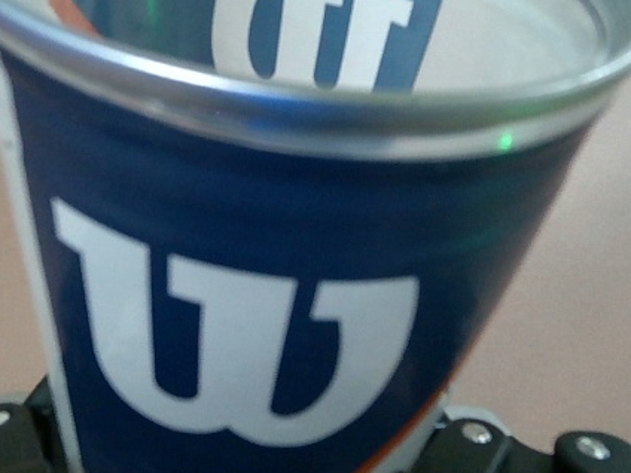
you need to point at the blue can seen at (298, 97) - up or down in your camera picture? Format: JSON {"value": "up"}
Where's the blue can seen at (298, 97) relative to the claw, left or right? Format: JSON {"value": "right"}
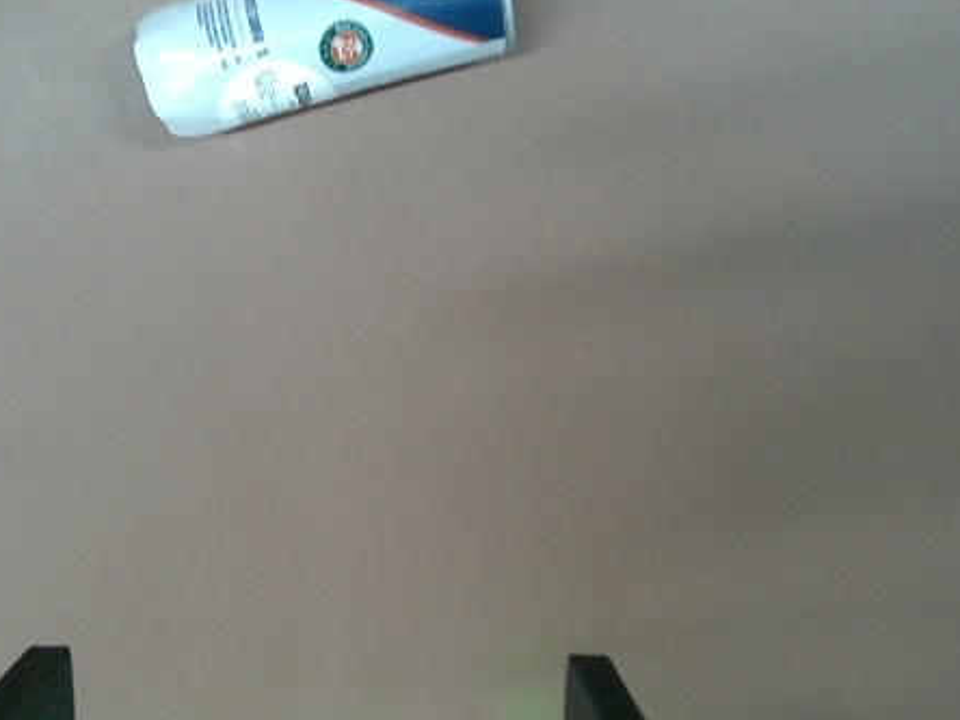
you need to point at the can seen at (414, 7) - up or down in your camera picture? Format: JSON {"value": "up"}
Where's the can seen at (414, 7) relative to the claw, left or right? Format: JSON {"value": "right"}
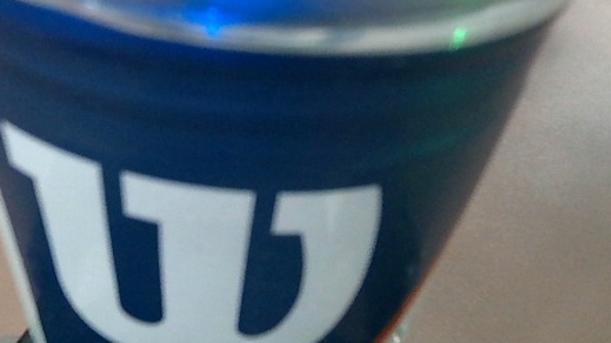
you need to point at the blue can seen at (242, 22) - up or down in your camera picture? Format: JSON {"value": "up"}
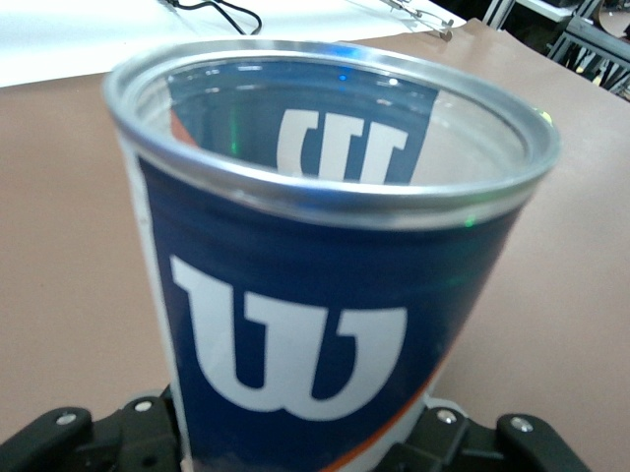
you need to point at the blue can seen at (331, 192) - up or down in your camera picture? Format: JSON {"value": "up"}
